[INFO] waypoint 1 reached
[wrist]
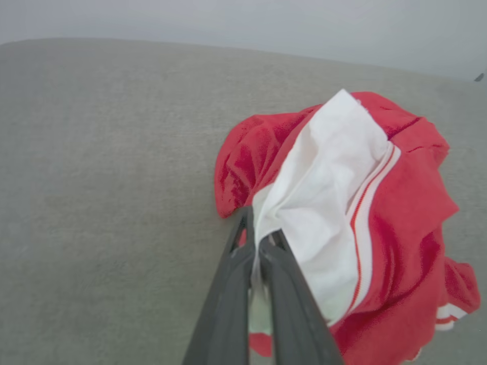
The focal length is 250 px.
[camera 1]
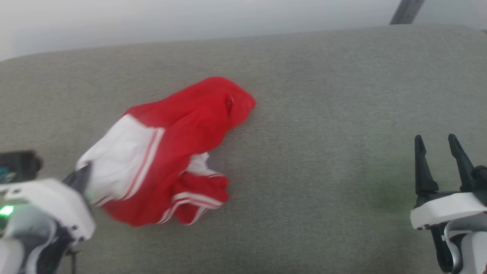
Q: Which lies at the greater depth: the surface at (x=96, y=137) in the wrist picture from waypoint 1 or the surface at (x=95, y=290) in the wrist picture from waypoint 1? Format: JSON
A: {"estimate": "surface at (x=96, y=137) in the wrist picture from waypoint 1"}
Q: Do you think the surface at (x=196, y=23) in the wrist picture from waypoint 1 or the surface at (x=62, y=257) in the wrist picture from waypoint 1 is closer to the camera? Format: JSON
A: {"estimate": "surface at (x=62, y=257) in the wrist picture from waypoint 1"}
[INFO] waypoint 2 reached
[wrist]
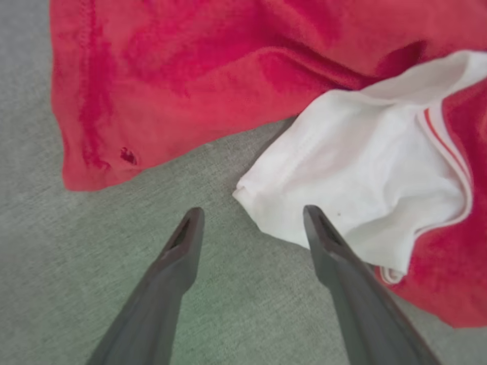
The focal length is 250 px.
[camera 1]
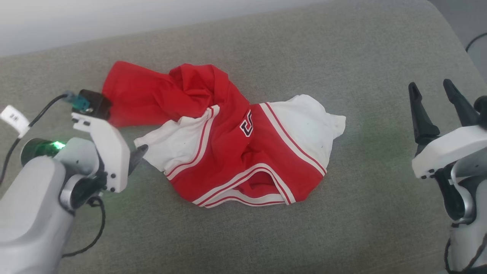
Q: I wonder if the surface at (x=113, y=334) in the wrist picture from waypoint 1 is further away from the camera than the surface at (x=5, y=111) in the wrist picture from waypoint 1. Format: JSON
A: {"estimate": false}
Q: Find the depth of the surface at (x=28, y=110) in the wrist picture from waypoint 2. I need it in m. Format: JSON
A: {"estimate_m": 0.16}
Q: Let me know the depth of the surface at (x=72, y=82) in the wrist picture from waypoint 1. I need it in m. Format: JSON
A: {"estimate_m": 0.31}
